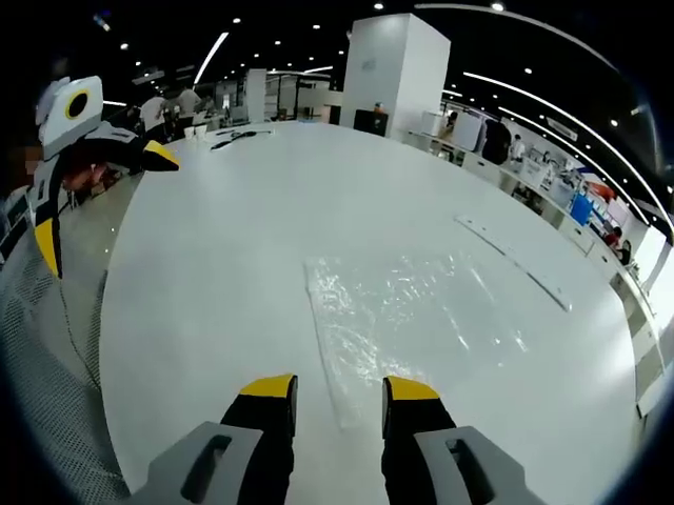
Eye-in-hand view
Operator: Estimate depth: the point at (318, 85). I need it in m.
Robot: 4.438m from the camera.
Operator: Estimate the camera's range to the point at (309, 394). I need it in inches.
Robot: Depth: 5.6in.
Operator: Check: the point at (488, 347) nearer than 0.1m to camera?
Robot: no
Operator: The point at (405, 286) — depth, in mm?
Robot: 236mm.
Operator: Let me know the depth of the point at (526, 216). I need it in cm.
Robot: It's 55.2cm away.
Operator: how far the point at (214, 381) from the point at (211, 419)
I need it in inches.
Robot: Approximately 1.2in.
